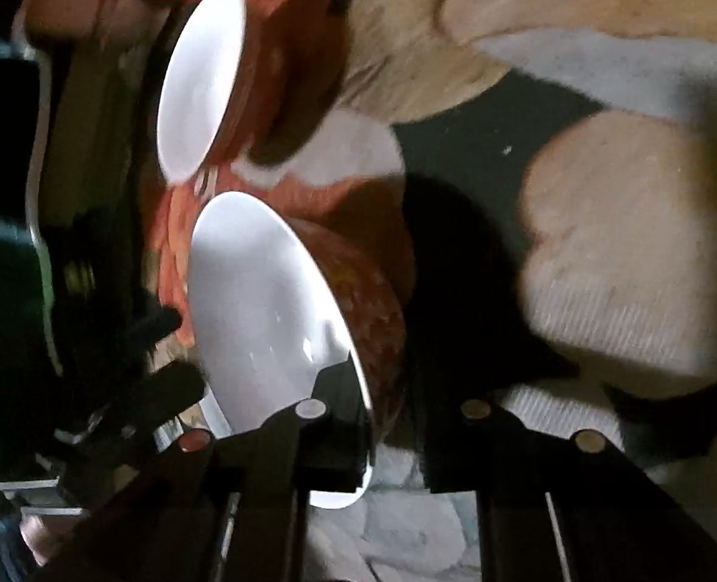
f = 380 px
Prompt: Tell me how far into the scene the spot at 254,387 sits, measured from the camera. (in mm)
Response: 165 mm

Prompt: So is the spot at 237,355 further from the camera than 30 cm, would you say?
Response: nope

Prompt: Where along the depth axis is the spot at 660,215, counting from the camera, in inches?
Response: 3.0 in

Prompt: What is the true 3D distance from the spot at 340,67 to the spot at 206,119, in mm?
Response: 107 mm

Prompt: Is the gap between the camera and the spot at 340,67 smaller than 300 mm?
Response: yep

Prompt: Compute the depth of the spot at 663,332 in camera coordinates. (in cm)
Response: 7.9 cm

